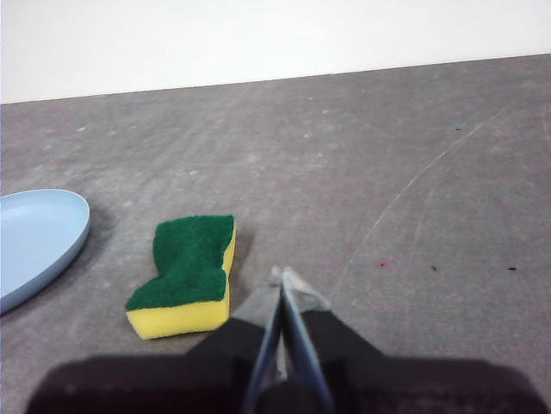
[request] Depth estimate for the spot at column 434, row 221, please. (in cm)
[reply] ~33.5cm
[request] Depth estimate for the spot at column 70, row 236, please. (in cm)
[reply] ~38.2cm
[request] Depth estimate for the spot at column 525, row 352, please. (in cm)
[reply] ~22.6cm
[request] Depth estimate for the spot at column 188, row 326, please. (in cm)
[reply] ~26.1cm
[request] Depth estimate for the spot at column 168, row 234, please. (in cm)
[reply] ~31.4cm
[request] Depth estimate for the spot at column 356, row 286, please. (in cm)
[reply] ~28.6cm
